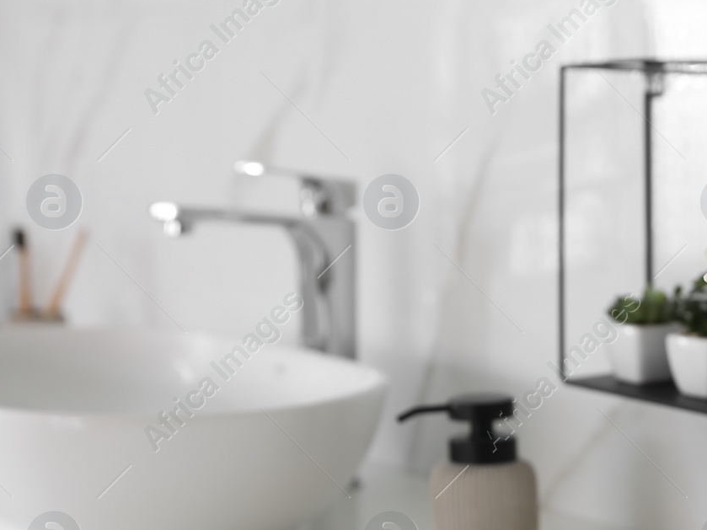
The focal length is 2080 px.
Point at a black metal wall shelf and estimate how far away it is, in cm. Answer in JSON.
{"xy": [651, 96], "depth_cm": 160.2}
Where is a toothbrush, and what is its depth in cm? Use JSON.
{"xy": [66, 275], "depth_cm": 223.0}
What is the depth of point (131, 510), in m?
1.542
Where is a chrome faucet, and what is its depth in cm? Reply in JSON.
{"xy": [310, 247], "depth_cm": 182.4}
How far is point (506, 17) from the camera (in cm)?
171.7
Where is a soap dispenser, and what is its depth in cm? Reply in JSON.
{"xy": [483, 496], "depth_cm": 152.9}
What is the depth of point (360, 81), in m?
1.868
